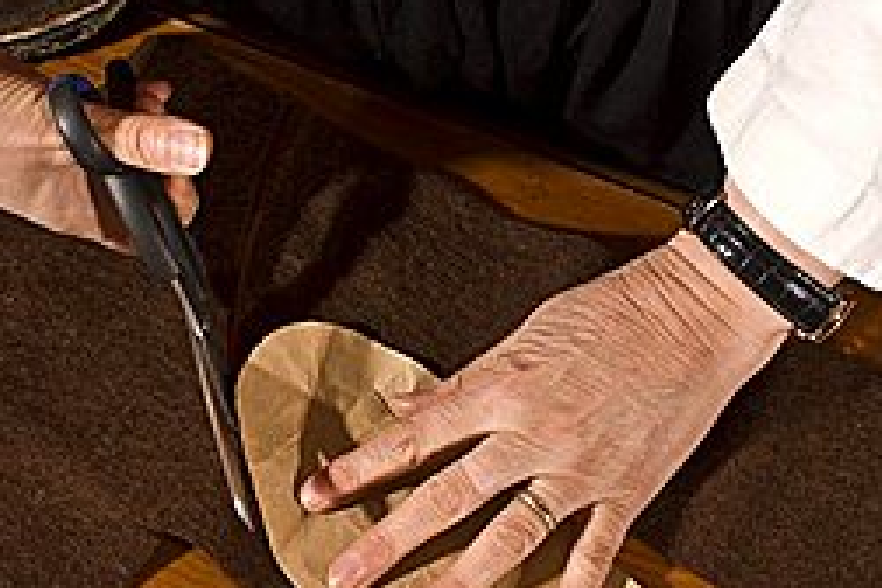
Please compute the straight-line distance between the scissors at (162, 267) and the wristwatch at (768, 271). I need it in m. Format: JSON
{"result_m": 0.21}
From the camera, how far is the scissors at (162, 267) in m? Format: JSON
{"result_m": 1.21}
